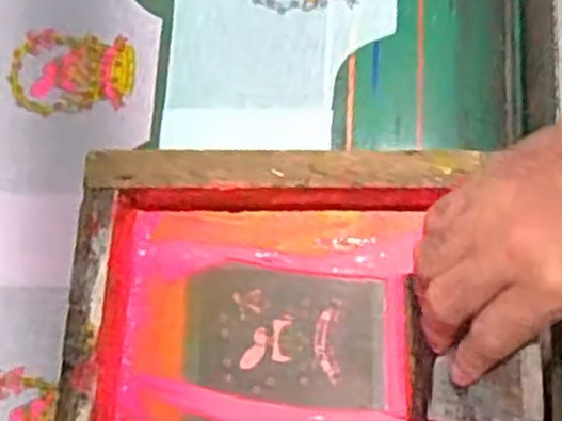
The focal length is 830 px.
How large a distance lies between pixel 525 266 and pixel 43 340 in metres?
0.31

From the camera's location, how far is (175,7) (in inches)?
23.07

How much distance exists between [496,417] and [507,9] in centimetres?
29.2

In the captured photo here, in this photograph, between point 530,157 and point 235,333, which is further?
point 235,333

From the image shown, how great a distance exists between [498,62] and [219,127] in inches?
7.68

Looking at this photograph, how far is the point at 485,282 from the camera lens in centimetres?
39.2

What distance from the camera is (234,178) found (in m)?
0.51

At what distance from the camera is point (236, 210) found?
551 mm

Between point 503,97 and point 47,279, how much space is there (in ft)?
1.05

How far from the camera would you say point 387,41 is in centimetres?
56.3

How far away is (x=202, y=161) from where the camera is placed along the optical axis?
51.3 cm

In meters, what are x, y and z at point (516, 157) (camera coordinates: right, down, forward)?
(0.118, -0.027, 0.407)

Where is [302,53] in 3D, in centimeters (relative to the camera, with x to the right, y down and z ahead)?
(1.6, -10.7, 57.1)

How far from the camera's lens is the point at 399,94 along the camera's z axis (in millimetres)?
554

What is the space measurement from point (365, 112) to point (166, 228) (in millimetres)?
150

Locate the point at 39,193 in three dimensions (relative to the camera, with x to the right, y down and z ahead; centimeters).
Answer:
(-15.4, -1.1, 57.2)

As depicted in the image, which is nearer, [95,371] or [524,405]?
[524,405]

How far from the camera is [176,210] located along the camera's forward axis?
55.4 cm

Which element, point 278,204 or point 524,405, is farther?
point 278,204

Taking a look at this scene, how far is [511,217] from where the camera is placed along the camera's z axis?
15.52 inches

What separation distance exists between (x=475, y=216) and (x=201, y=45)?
0.26m
